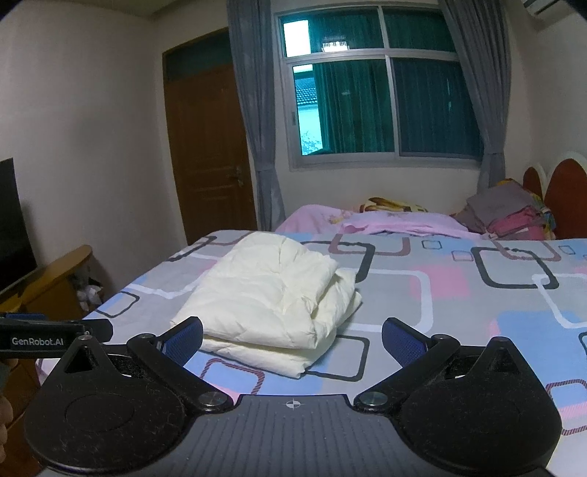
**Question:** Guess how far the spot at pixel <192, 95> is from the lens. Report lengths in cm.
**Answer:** Approximately 208.8 centimetres.

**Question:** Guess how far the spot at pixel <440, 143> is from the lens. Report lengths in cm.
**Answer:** Approximately 182.3 centimetres.

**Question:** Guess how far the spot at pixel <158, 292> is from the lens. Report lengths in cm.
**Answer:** Approximately 61.5 centimetres.

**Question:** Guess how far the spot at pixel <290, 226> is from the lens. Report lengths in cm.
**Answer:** Approximately 148.3 centimetres.

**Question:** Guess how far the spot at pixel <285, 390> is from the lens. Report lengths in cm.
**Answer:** Approximately 33.0 centimetres.

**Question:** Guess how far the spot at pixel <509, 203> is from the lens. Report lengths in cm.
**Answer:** Approximately 133.9 centimetres.

